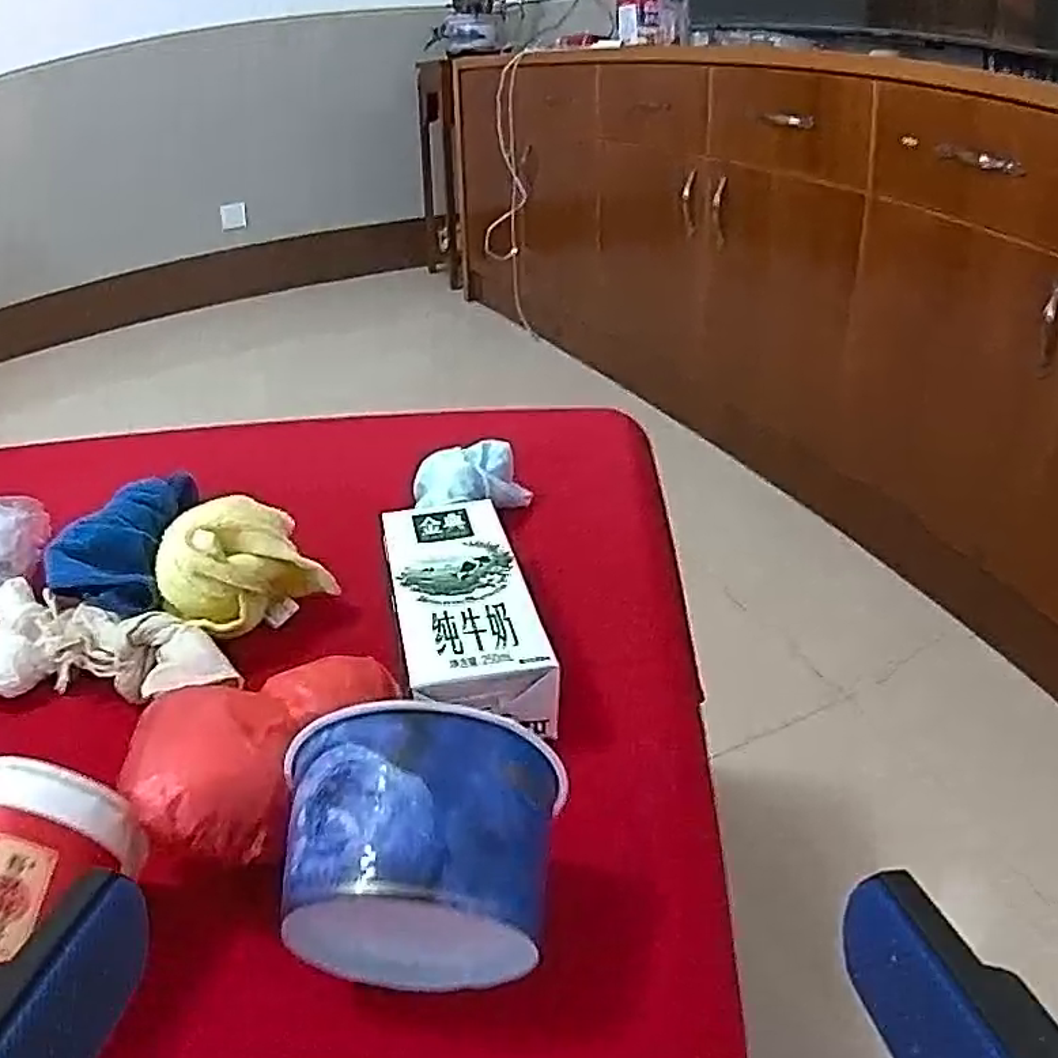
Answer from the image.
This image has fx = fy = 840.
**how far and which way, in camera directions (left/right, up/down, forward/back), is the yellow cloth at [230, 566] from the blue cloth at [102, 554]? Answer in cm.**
7.8 cm right, then 1.0 cm down, then 2.9 cm back.

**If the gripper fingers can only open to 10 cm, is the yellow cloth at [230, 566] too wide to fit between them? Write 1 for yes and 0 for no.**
0

